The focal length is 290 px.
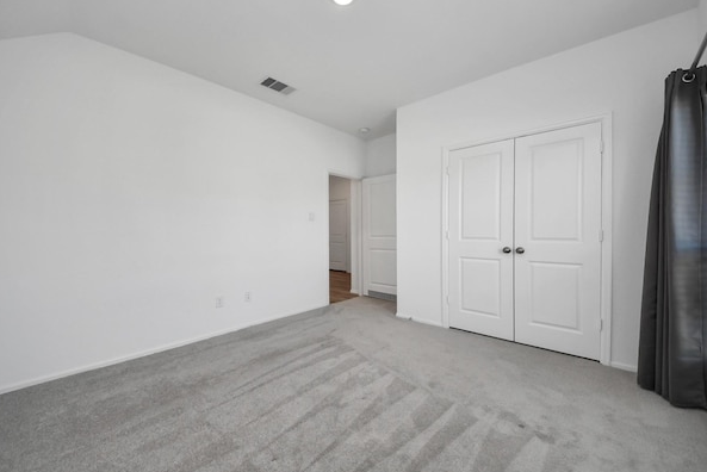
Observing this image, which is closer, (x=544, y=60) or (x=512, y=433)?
(x=512, y=433)

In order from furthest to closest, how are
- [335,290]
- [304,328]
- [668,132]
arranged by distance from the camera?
[335,290]
[304,328]
[668,132]

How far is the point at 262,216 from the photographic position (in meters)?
3.58

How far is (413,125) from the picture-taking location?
3.62 m

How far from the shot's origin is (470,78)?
121 inches

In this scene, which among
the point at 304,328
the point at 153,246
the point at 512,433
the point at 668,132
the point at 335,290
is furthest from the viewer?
the point at 335,290

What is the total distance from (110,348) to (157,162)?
65.6 inches

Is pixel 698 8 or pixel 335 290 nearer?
pixel 698 8

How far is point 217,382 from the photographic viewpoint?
86.0 inches

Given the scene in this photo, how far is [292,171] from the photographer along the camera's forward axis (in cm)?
391

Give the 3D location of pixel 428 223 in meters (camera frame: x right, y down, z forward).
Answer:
(0.88, -0.16, 3.53)

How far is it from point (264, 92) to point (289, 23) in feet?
4.03

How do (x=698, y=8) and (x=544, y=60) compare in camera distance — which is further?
(x=544, y=60)

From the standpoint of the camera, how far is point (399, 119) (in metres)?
3.74

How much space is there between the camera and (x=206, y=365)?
2.45m

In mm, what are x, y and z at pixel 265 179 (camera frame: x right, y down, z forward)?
(-1099, -707, 3592)

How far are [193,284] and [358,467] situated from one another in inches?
91.7

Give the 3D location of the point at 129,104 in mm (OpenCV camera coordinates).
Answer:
(-1982, -1166, 2508)

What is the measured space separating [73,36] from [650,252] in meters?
4.61

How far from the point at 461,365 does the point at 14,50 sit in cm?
412

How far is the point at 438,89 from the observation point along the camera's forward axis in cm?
331

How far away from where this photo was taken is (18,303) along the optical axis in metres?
2.04

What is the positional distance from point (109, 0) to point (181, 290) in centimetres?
234
